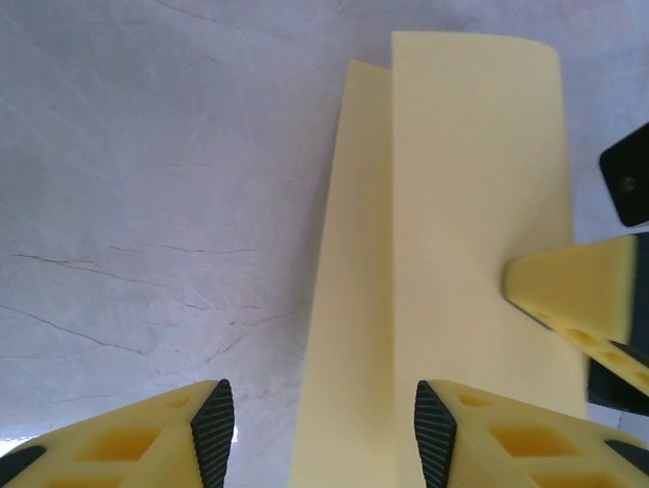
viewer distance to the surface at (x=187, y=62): 0.155 m
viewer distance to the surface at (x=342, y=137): 0.207 m
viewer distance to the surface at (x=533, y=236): 0.169 m
